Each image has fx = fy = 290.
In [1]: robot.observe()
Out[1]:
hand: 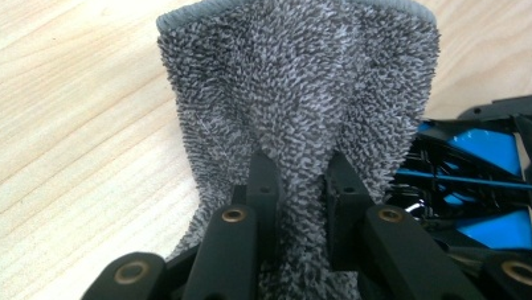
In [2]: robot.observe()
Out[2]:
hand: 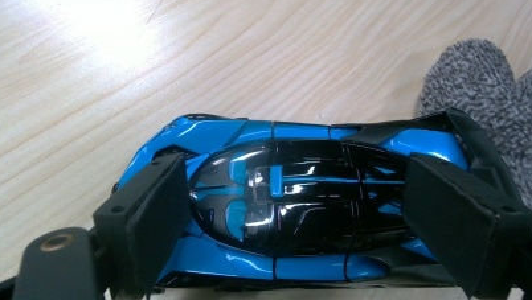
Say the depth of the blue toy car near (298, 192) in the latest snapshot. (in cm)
9.6
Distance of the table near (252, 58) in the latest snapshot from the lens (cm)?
17.1
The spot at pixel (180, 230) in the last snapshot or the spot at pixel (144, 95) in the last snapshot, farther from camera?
spot at pixel (144, 95) in the last snapshot
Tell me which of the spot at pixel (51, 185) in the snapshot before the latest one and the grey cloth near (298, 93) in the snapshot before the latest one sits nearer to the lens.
grey cloth near (298, 93) in the snapshot before the latest one
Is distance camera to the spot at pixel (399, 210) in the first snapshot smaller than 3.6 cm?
No.
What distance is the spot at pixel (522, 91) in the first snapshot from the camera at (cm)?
17.6
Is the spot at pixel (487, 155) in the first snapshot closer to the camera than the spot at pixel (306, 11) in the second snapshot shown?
Yes.
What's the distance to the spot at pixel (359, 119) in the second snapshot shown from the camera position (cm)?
15.5
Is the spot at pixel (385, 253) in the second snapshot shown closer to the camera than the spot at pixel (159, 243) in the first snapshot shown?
Yes.
